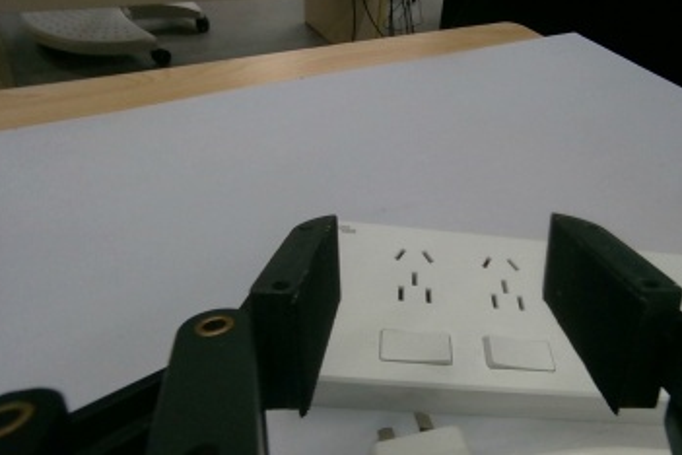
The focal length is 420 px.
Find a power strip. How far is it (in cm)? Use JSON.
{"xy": [451, 345], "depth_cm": 17.6}
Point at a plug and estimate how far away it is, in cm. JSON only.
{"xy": [447, 438], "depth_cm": 14.1}
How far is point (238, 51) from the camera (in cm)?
165.2
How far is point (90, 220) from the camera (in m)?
0.228
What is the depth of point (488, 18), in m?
1.276
